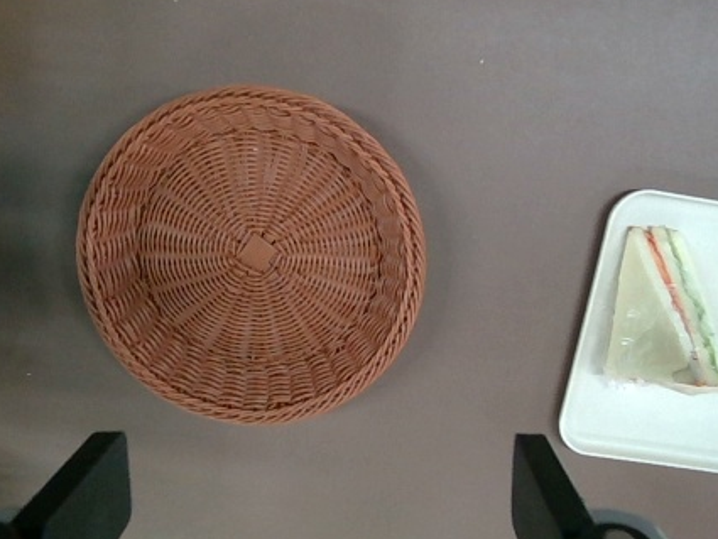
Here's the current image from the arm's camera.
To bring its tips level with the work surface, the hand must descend forty-four centimetres.
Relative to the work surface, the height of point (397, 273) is four centimetres.
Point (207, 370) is three centimetres above the work surface.
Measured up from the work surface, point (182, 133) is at three centimetres.
